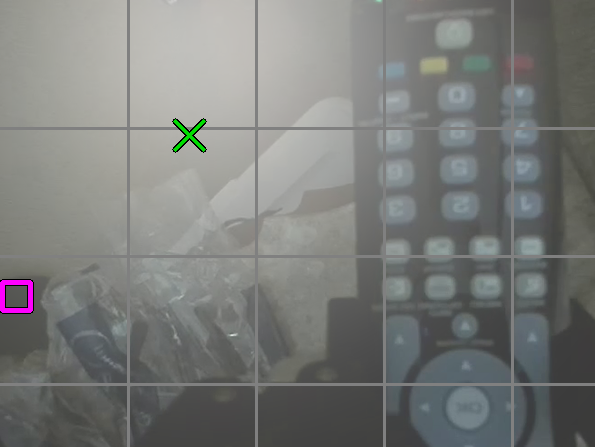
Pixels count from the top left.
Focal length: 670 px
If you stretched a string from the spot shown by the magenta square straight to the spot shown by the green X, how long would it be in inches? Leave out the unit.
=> 14.3
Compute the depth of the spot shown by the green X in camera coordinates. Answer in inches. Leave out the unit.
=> 39.5
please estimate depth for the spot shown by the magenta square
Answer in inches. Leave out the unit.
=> 41.0
